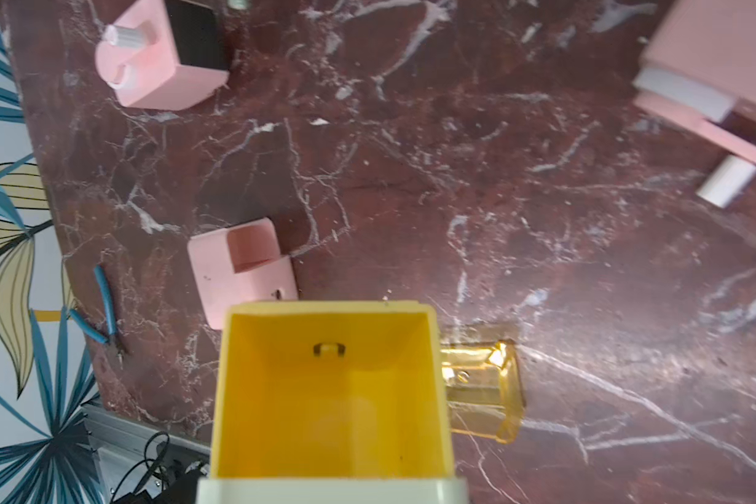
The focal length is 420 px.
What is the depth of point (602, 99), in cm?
21.2
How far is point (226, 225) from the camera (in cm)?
38.7
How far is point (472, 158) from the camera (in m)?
0.254
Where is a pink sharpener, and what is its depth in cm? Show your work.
Position in the image: (160, 56)
Edge pixels: (115, 91), (214, 17)
Size in pixels = √((214 - 115)² + (91 - 17)²) = 124 px
Real size ≈ 9.2 cm
Distance from the camera = focal length · real size / size in pixels = 420 · 9.2 / 124 = 31.2 cm
